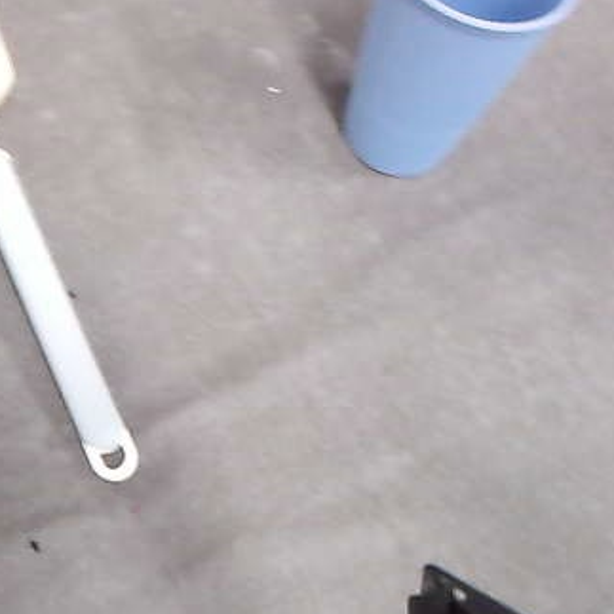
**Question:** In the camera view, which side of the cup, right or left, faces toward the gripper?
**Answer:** left

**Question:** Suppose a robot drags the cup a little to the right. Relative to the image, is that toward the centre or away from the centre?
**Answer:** away from the centre

